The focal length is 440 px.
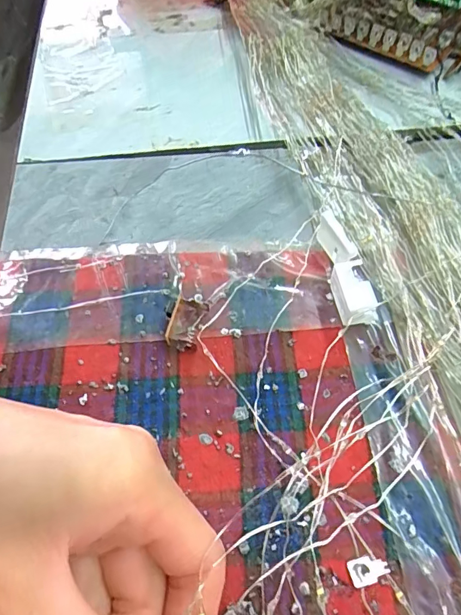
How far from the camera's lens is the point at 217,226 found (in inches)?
8.92

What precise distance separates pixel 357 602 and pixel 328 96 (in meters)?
0.25

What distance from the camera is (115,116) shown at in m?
0.27

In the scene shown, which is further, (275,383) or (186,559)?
(275,383)

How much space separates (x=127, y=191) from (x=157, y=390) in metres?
0.12

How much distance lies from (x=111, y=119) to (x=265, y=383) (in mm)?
188

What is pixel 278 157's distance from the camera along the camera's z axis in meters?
0.25

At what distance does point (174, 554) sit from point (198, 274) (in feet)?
0.40

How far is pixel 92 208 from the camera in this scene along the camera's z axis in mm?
231

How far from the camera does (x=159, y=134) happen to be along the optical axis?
25.8cm

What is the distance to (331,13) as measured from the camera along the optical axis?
29.4 centimetres

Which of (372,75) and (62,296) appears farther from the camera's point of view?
(372,75)

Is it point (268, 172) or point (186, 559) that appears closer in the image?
point (186, 559)

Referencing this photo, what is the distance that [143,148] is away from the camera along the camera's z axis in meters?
0.25

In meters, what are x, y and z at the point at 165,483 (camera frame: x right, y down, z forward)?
(-0.018, 0.048, 0.117)

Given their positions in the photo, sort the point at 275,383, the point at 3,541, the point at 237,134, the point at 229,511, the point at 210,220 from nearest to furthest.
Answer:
the point at 3,541
the point at 229,511
the point at 275,383
the point at 210,220
the point at 237,134

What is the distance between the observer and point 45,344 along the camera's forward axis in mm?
189

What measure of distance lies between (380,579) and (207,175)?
0.20 meters

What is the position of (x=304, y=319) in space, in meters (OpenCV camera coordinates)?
(0.033, 0.005, 0.197)

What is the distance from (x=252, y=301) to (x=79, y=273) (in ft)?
0.27

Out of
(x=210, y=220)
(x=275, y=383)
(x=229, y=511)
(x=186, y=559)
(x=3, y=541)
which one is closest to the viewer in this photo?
(x=3, y=541)

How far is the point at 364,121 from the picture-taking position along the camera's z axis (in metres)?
0.26

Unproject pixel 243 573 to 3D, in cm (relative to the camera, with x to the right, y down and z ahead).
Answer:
(0.4, 9.2, 14.9)
